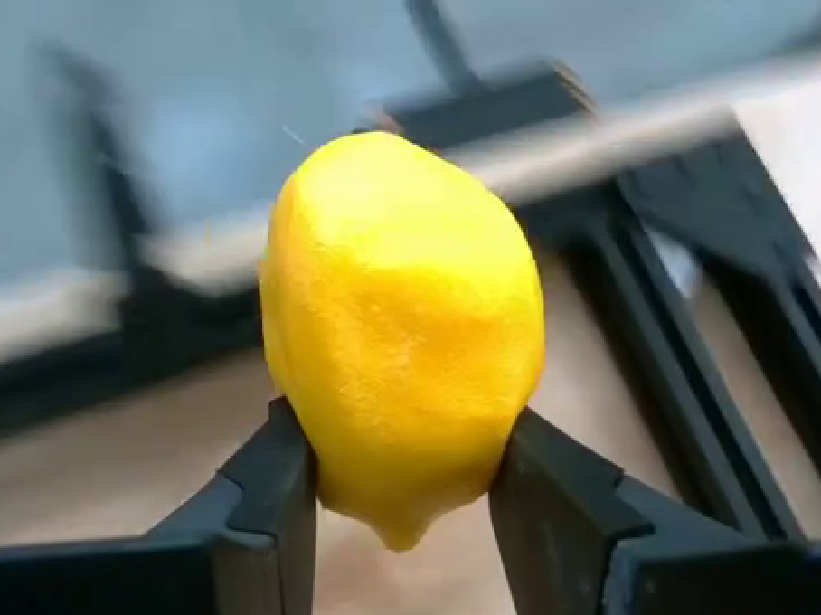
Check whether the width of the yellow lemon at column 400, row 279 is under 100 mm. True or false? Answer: true
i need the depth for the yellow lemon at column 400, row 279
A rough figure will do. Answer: 8 cm
